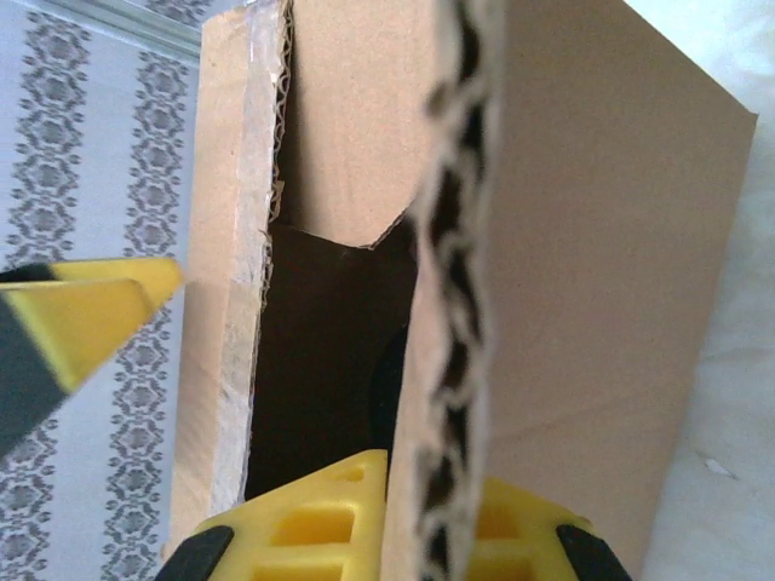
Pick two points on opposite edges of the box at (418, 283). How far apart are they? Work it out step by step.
Real size ≈ 20.5 cm
Endpoints: (189, 267), (712, 304)
Size in the image = sqrt((712 - 189)^2 + (304 - 267)^2) = 524 px
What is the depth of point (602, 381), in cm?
14.3
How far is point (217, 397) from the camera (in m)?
0.164
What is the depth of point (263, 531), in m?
0.065
